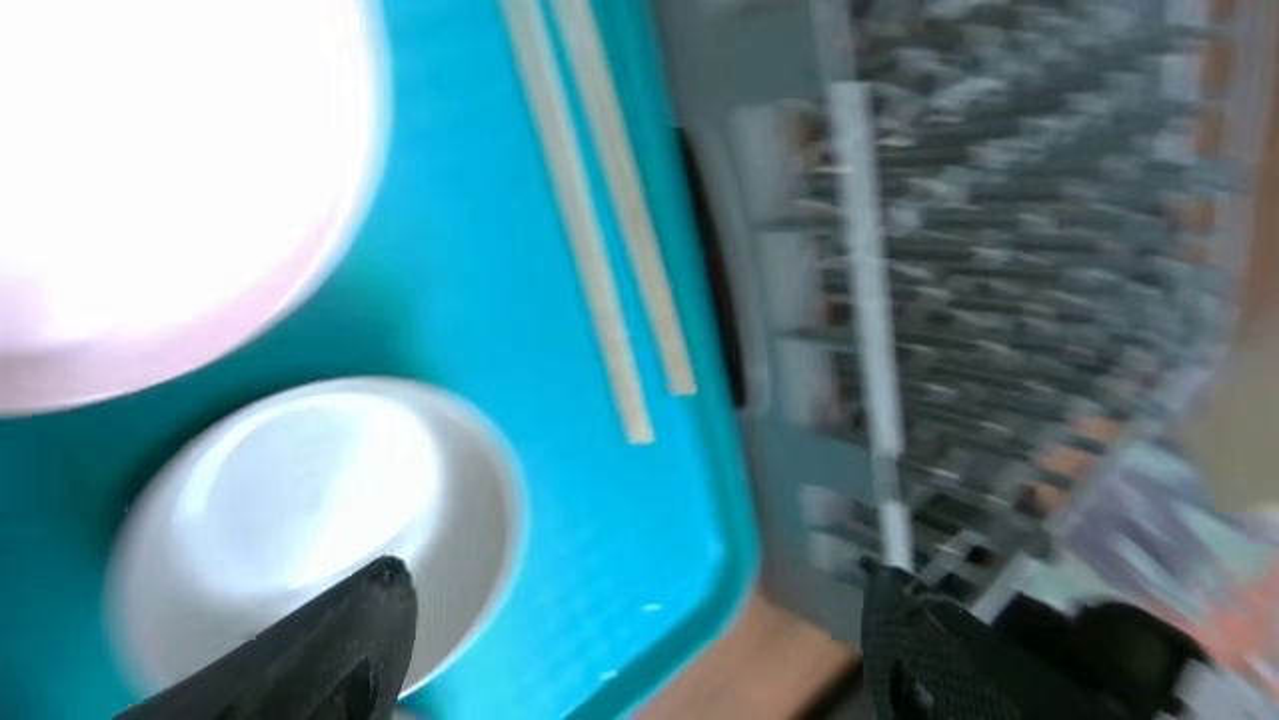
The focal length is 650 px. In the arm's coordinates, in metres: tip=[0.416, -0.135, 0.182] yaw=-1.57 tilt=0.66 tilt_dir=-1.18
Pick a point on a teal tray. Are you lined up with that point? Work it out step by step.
Teal tray: pixel (450, 309)
Going straight down, the gripper lands at: (349, 362)
Error right in the picture ~ 0.039 m
Error up in the picture ~ 0.017 m
Picture right, in the arm's axes = (cos(yaw), sin(yaw)) = (cos(-1.57), sin(-1.57)) = (0.001, -1.000)
Picture up, in the arm's axes = (-sin(yaw), cos(yaw)) = (1.000, 0.001)
Move = error right * picture right + error up * picture up = 0.039 * (0.001, -1.000) + 0.017 * (1.000, 0.001) = (0.017, -0.039) m
New position = tip + move = (0.416, -0.135) + (0.017, -0.039) = (0.433, -0.174) m
Length of the move = sqrt(0.017**2 + (-0.039)**2) = 0.043 m
Lined up (within 0.02 m)? 0.043 >= 0.02, so no
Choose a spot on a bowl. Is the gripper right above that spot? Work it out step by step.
Bowl: pixel (356, 471)
Going straight down, the gripper lands at: (349, 362)
Error right in the picture ~ -0.002 m
Error up in the picture ~ -0.042 m
Picture right, in the arm's axes = (cos(yaw), sin(yaw)) = (cos(-1.57), sin(-1.57)) = (0.001, -1.000)
Picture up, in the arm's axes = (-sin(yaw), cos(yaw)) = (1.000, 0.001)
Move = error right * picture right + error up * picture up = -0.002 * (0.001, -1.000) + (-0.042) * (1.000, 0.001) = (-0.042, 0.002) m
New position = tip + move = (0.416, -0.135) + (-0.042, 0.002) = (0.374, -0.133) m
Length of the move = sqrt((-0.042)**2 + 0.002**2) = 0.042 m
Lined up (within 0.02 m)? 0.042 >= 0.02, so no
